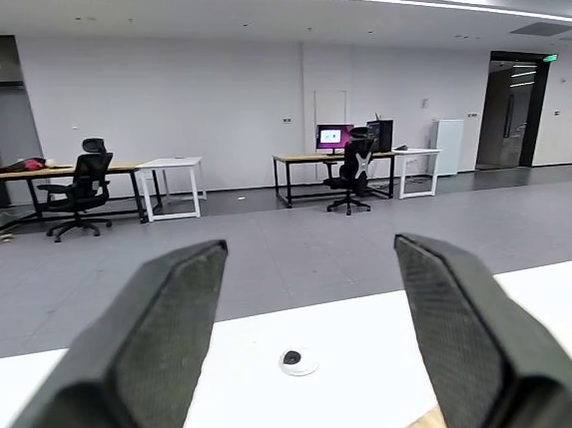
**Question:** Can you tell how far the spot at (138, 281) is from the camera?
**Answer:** It's about 2.6 in away.

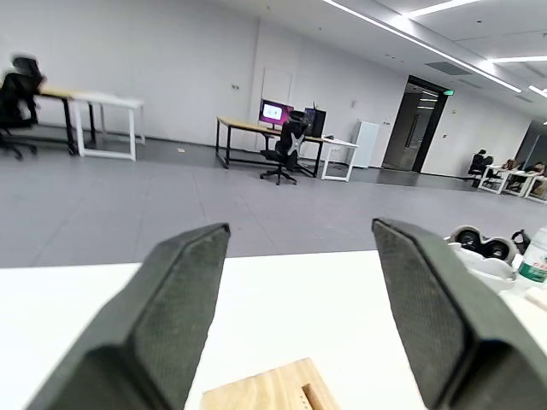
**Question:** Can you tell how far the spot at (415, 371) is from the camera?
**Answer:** It's about 2.8 in away.

